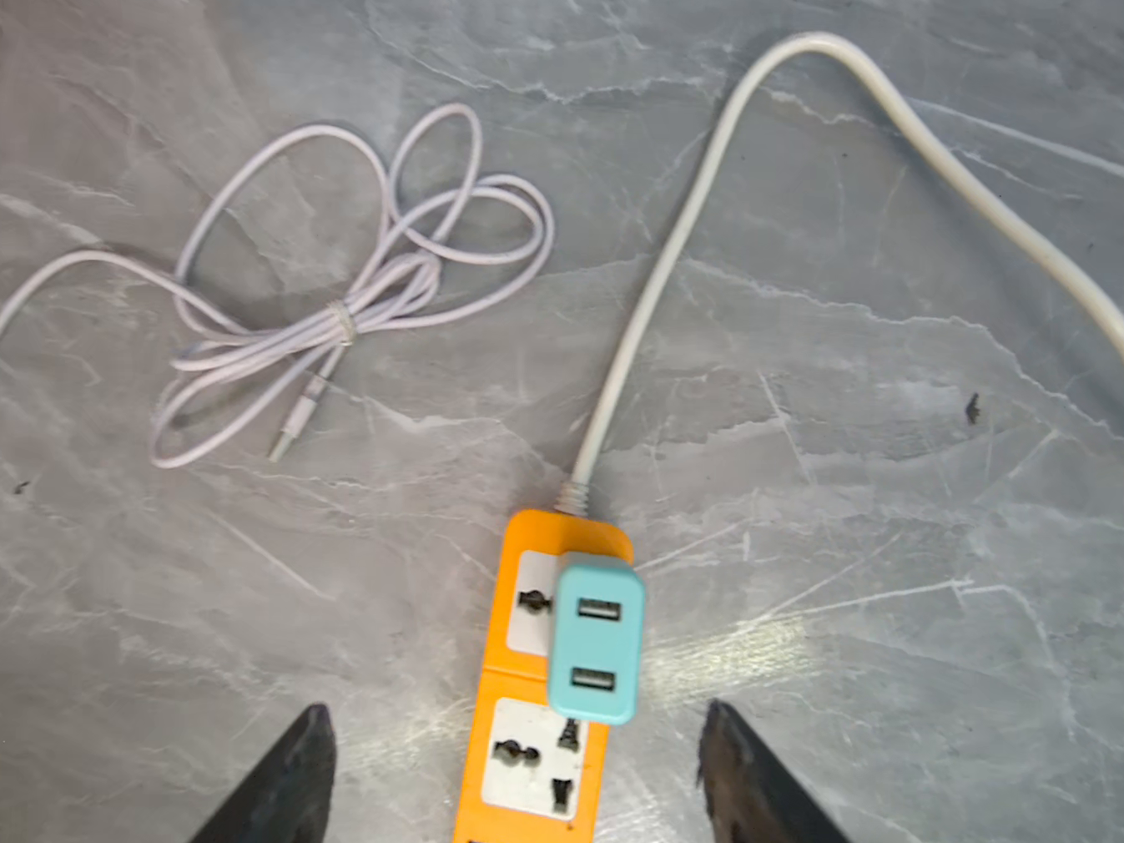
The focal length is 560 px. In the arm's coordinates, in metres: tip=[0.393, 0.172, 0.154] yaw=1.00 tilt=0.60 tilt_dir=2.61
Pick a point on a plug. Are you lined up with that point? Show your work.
Plug: at (599, 595)
Where the gripper would land if it went straight down: (530, 607)
Gap right in the image ≈ 0.020 m
Gap up in the image ≈ 0.011 m
Image right, in the arm's axes = (cos(yaw), sin(yaw)) = (cos(1.00), sin(1.00)) = (0.540, 0.841)
Image up, in the arm's axes = (-sin(yaw), cos(yaw)) = (-0.841, 0.540)
Move = gap right × image right + gap up × image up = 0.020 × (0.540, 0.841) + 0.011 × (-0.841, 0.540) = (0.002, 0.023) m
New position = tip + move = (0.393, 0.172) + (0.002, 0.023) = (0.395, 0.195) m
Distance to move = √(0.002² + 0.023²) = 0.023 m
Lined up (within 0.02 m)? 0.023 ≥ 0.02, so no
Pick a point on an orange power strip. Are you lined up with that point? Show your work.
Orange power strip: at (527, 800)
Where the gripper would land if it went straight down: (530, 607)
Gap right in the image ≈ -0.001 m
Gap up in the image ≈ -0.063 m
Image right, in the arm's axes = (cos(yaw), sin(yaw)) = (cos(1.00), sin(1.00)) = (0.540, 0.841)
Image up, in the arm's axes = (-sin(yaw), cos(yaw)) = (-0.841, 0.540)
Move = gap right × image right + gap up × image up = -0.001 × (0.540, 0.841) + (-0.063) × (-0.841, 0.540) = (0.052, -0.035) m
New position = tip + move = (0.393, 0.172) + (0.052, -0.035) = (0.445, 0.137) m
Distance to move = √(0.052² + (-0.035)²) = 0.063 m
Lined up (within 0.02 m)? 0.063 ≥ 0.02, so no
